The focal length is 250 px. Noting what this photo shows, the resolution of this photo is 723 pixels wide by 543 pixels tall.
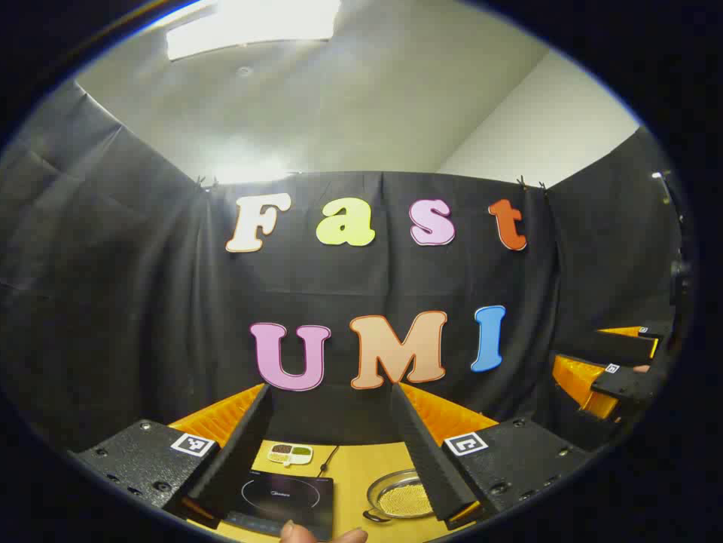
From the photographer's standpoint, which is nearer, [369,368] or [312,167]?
[369,368]

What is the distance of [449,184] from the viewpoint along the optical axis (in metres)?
0.985

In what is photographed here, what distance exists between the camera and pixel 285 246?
880mm

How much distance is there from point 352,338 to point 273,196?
747mm

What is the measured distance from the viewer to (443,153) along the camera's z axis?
4.368ft

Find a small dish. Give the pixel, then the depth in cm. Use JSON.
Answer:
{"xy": [291, 452], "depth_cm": 60.4}

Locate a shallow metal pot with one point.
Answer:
(398,498)

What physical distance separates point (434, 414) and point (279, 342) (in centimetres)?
76.4

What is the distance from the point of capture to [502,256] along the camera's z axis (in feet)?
2.897

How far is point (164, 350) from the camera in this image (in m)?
0.597

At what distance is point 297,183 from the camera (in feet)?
3.268

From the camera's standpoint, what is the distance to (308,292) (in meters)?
0.818

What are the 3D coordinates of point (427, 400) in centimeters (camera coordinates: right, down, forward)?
(4.0, 8.4, 11.7)

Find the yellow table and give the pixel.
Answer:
[355,468]

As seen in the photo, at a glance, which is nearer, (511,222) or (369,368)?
(369,368)

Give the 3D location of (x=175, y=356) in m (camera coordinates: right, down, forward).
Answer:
(-0.668, 0.357, 0.633)

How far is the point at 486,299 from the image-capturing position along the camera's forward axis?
32.93 inches

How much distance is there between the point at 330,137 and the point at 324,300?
108.2 centimetres

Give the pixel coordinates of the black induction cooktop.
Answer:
(288, 498)

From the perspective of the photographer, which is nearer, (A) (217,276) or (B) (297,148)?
(A) (217,276)

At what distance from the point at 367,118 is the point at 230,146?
33.61 inches
